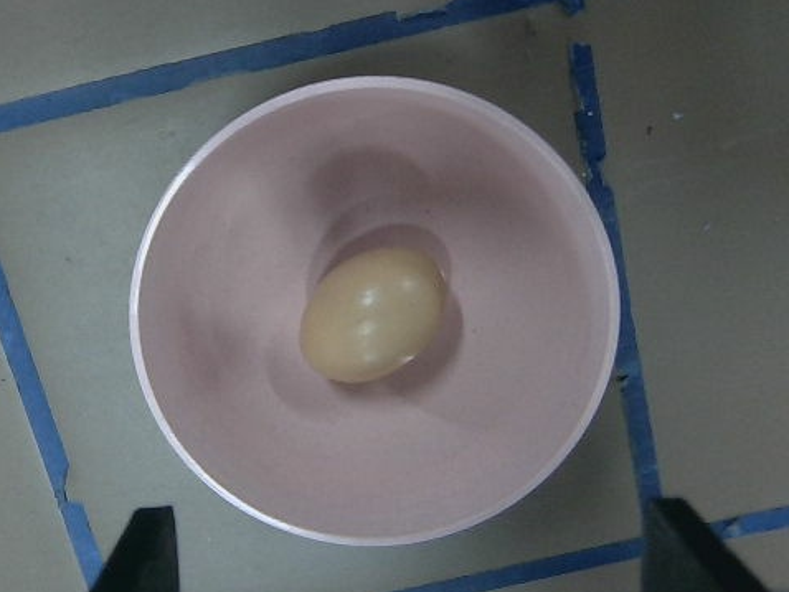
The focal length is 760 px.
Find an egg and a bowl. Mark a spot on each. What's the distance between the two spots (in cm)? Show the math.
Egg: pixel (375, 312), depth ≈ 25.5 cm
Bowl: pixel (337, 169), depth ≈ 26.4 cm
Gap in the image plane ≈ 5.0 cm
Depth gap = 26.4 - 25.5 = 0.9 cm
Total distance = √(gap in the image plane² + depth gap²) = √(5.0² + 0.9²) = 5.1 cm
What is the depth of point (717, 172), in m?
0.282
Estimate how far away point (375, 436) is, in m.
0.282
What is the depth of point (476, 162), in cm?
25.0
